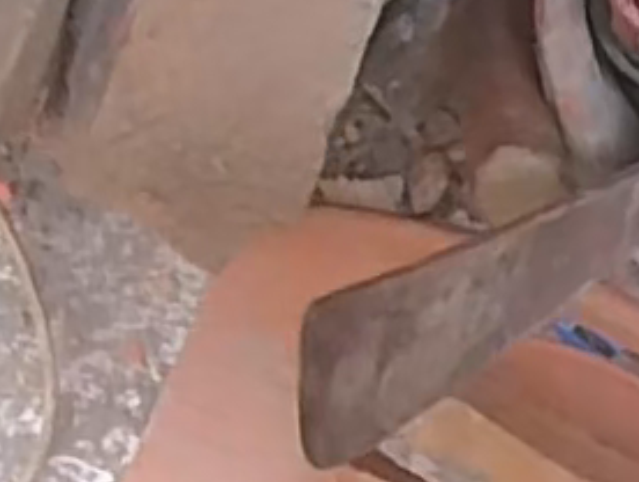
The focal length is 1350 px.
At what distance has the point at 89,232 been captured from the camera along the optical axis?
2.483 feet

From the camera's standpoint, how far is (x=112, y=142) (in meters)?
0.49

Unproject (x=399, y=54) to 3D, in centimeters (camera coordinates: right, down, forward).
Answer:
(3.9, -9.2, 66.5)

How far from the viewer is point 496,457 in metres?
0.66

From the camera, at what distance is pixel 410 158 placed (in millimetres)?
708

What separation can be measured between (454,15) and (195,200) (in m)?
0.21

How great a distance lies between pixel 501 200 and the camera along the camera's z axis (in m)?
0.49

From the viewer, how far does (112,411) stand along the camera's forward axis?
0.77 m

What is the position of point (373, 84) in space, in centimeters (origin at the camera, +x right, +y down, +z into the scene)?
(2.7, -7.8, 66.9)

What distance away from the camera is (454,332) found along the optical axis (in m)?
0.35

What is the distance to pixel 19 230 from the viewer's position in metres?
0.74

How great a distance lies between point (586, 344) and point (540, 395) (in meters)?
0.05

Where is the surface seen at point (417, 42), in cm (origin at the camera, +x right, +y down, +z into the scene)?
(4.8, -9.7, 65.8)

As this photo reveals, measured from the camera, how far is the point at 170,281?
0.76 metres

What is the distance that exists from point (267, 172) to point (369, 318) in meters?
0.21
